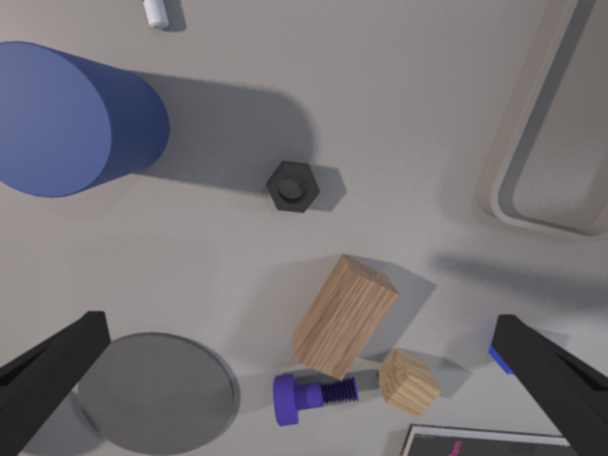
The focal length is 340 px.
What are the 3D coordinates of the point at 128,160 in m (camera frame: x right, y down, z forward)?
(-0.074, -0.028, 0.143)

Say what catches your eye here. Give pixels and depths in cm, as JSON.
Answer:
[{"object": "bolt", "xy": [307, 396], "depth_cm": 21.8}, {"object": "block", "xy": [343, 317], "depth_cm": 19.5}, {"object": "coaster", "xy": [156, 394], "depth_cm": 23.1}, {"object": "nut", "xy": [296, 202], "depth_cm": 18.9}, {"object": "cylinder", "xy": [73, 122], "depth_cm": 11.9}]

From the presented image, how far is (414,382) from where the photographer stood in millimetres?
213

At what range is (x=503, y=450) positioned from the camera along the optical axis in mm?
259

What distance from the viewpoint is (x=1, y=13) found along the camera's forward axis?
6.37 inches

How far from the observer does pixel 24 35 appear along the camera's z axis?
0.17 m

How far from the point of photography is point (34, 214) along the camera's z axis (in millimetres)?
192

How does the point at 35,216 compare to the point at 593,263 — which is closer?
the point at 35,216

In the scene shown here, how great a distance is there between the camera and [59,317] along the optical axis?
0.21 m

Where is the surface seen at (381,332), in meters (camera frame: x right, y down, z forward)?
(0.053, 0.071, 0.231)

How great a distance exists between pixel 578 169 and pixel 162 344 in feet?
0.91

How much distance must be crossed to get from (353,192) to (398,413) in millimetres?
174

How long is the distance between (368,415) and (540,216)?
0.18 m

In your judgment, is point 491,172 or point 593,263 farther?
point 593,263

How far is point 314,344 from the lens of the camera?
0.656 feet

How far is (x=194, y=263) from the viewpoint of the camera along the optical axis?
0.21 m

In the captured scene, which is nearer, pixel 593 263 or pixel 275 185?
pixel 275 185

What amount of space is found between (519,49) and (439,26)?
0.05 m
